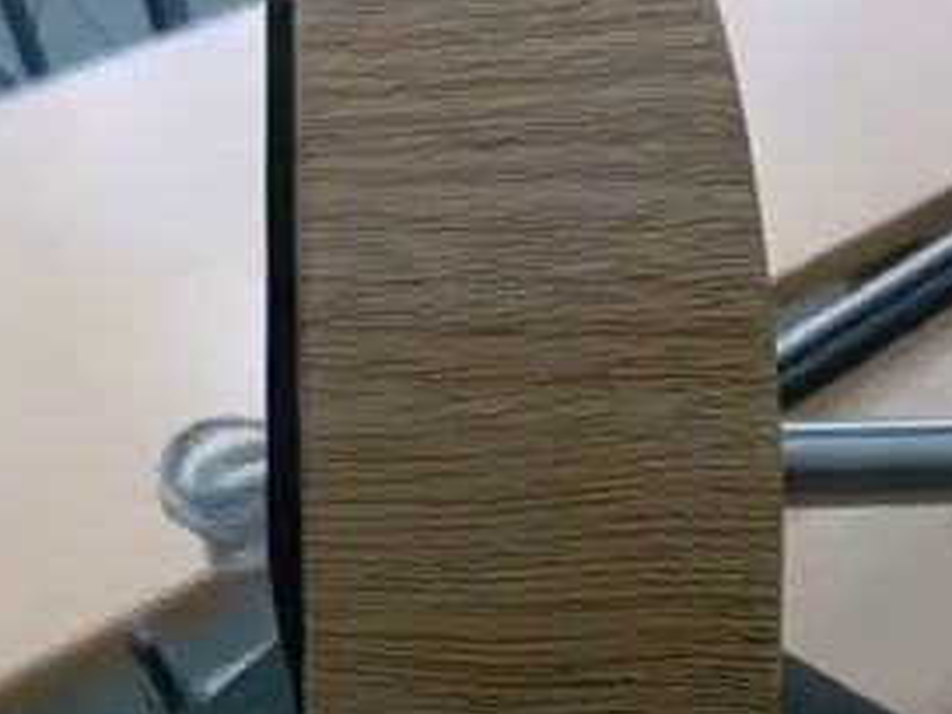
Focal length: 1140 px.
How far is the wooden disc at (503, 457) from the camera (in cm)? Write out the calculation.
Actual size ≈ 3.5 cm
Edge pixels: (290, 460), (780, 455)
Size in pixels = √((780 − 290)² + (460 − 455)²) = 490 px
Depth = focal length × actual size / size in pixels = 1140 × 3.5 / 490 = 8.1 cm
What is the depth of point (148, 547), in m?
0.587
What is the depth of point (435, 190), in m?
0.084
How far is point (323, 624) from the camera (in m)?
0.081
